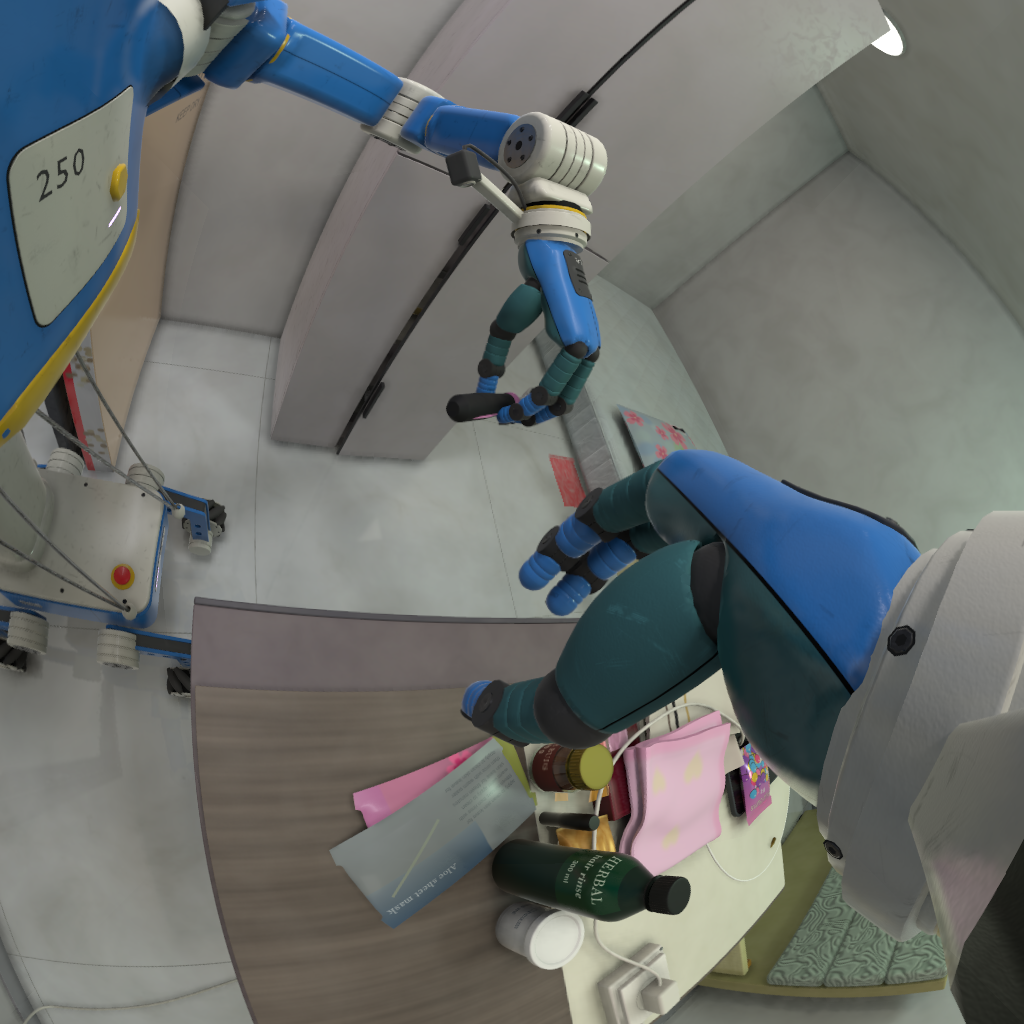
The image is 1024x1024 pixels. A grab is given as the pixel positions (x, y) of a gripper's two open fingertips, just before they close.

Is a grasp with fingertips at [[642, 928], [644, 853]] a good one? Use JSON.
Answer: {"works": true}

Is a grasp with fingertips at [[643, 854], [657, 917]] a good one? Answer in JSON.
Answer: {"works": true}

